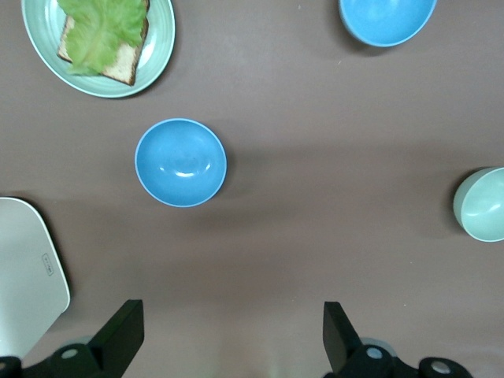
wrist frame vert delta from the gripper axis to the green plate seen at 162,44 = up by 9.9 inches
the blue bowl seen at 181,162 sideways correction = left by 4.2 inches
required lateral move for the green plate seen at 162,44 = left
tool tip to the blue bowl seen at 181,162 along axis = 12.9 inches
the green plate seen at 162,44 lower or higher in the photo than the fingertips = higher
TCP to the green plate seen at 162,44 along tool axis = 11.8 inches
